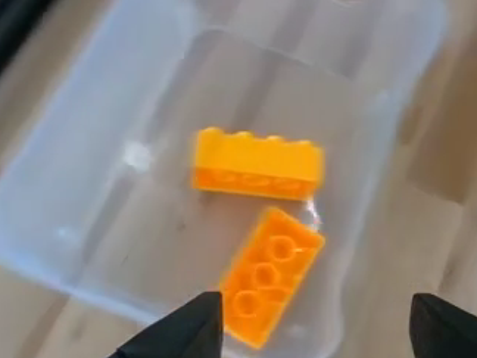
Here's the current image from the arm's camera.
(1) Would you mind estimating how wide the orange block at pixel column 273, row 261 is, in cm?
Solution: 3.4 cm
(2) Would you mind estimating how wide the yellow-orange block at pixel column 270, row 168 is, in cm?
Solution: 3.1 cm
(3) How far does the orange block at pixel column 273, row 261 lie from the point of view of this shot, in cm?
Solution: 23.8 cm
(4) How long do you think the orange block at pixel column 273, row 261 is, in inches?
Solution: 2.5 in
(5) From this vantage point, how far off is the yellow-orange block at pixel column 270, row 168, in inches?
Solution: 9.5 in
